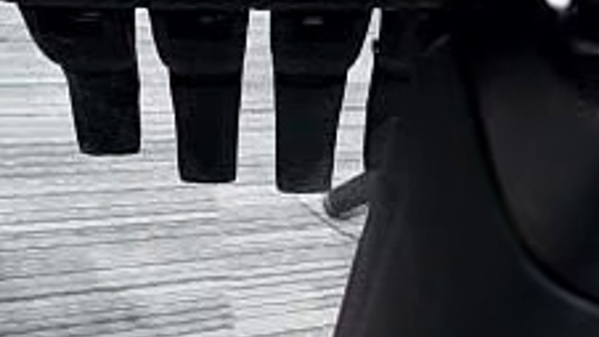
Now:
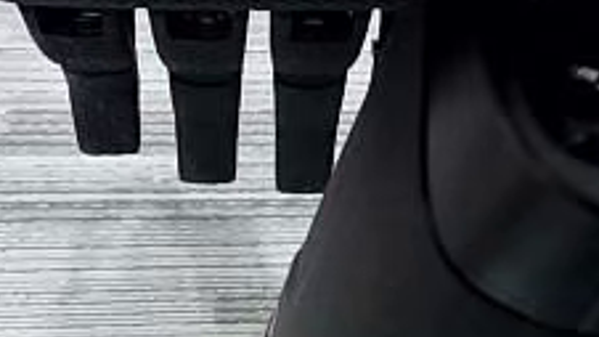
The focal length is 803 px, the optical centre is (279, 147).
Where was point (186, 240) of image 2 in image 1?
out of view
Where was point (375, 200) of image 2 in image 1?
on the gripper
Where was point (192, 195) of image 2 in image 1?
out of view
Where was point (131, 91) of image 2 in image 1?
on the gripper
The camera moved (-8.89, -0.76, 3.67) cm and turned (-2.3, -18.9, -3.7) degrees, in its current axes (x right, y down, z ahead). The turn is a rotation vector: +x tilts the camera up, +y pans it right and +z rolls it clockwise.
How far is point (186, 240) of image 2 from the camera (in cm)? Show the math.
Same point in image 1: out of view, so can't triangulate
Depth by eye ≈ 51.9 cm
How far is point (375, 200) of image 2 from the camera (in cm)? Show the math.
Same point in image 1: it moves with the camera, so can't triangulate
Depth by eye ≈ 6.8 cm
